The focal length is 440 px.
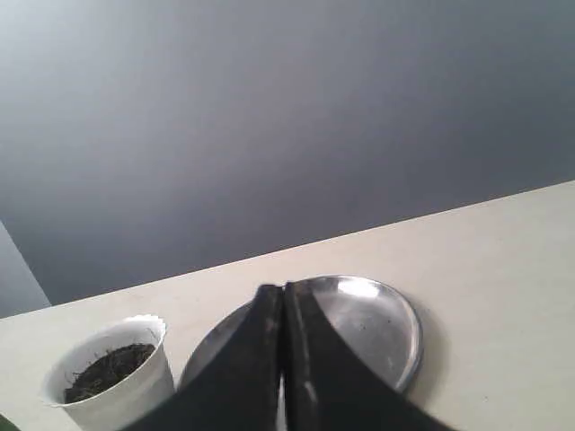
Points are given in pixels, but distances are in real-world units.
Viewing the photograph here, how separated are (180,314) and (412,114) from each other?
0.599 meters

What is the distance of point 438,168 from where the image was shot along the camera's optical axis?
953 millimetres

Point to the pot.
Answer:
(111, 378)

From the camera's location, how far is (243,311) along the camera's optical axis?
0.562m

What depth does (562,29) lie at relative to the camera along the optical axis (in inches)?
33.34

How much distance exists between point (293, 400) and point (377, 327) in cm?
40.3

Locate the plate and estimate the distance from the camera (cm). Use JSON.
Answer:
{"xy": [377, 322], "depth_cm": 47.3}

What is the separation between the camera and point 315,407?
0.212ft

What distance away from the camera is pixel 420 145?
3.068 ft

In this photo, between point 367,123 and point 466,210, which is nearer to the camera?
point 466,210

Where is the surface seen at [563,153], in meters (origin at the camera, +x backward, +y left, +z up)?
(-0.927, -0.575, 0.089)

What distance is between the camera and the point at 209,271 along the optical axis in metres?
0.746

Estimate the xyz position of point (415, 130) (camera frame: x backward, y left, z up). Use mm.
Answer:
(-924, -269, 138)

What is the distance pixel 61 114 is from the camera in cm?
94.7

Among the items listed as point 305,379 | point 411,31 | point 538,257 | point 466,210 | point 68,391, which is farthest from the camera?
point 411,31

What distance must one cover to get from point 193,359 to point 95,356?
109 millimetres

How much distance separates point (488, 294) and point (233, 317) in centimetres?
29.5

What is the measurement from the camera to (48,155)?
0.981 meters

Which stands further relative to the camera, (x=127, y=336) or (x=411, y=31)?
(x=411, y=31)
